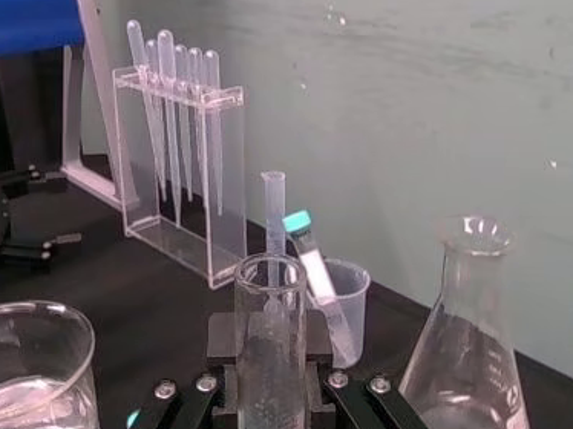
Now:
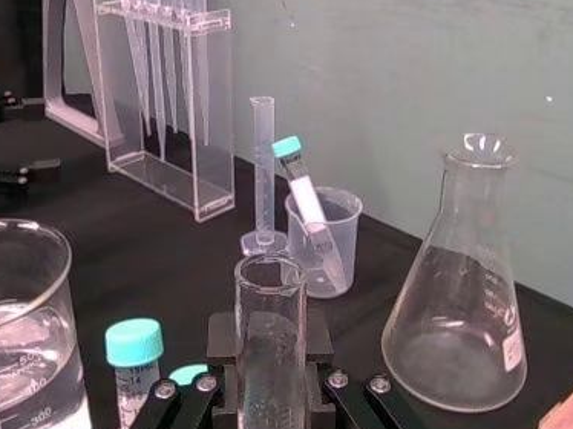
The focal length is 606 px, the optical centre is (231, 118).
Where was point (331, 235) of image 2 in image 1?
[341, 308]
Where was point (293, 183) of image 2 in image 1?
[303, 257]
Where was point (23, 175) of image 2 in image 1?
[47, 250]
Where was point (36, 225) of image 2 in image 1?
[62, 308]
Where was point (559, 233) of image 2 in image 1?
[570, 297]
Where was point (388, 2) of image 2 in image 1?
[395, 67]
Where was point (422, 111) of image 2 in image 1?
[430, 172]
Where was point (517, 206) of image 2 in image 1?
[527, 268]
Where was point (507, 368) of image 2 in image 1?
out of view
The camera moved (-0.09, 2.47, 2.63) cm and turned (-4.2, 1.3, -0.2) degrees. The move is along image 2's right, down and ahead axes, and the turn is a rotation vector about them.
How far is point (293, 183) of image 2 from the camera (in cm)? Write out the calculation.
Same point in image 1: (303, 257)
Lens distortion: small
Corrected for the turn = (303, 257) rotated by (4.2, -1.3, 0.2) degrees = (288, 211)
Disparity in y = 211 - 183 = 28 px
Pixels from centre = 211 - 118 = 93 px
Depth = (focal length * move down - pixels from centre * move ahead) / disparity = (606 * 2.47 - 93 * 2.63) / 28 = (1496.82 - 244.59) / 28 = 1252.23 / 28 = 44.7 cm
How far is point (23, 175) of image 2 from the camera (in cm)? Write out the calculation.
Same point in image 1: (47, 250)
Lens distortion: small
Corrected for the turn = (47, 250) rotated by (4.2, -1.3, 0.2) degrees = (34, 204)
Disparity in y = 204 - 175 = 29 px
Pixels from centre = 204 - 118 = 86 px
Depth = (focal length * move down - pixels from centre * move ahead) / disparity = (606 * 2.47 - 86 * 2.63) / 29 = (1496.82 - 226.18) / 29 = 1270.64 / 29 = 43.8 cm
